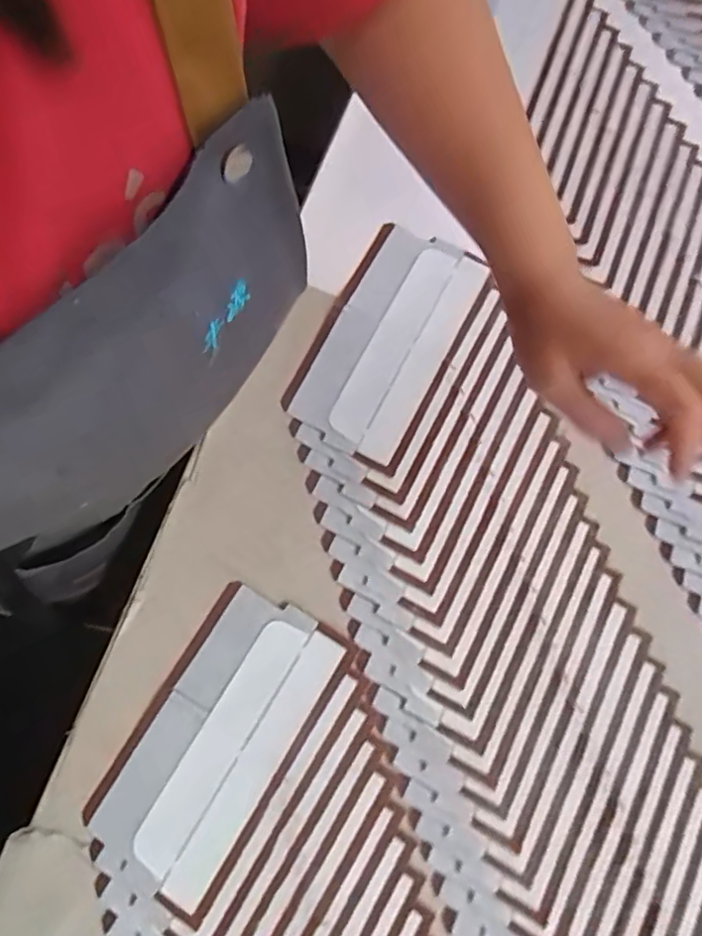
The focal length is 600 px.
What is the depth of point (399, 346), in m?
0.57
